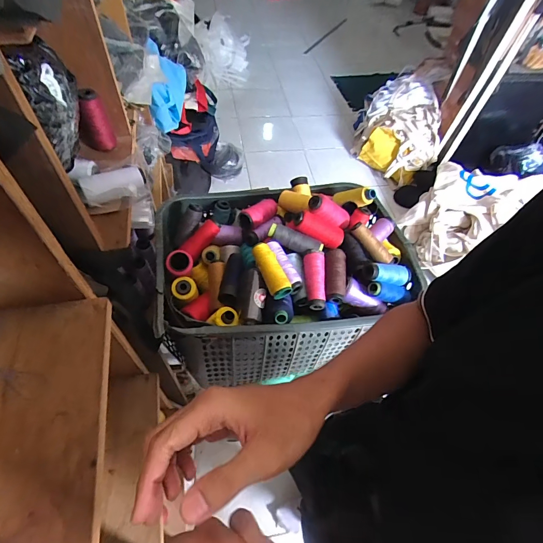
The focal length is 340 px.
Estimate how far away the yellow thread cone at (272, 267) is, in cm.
65.5
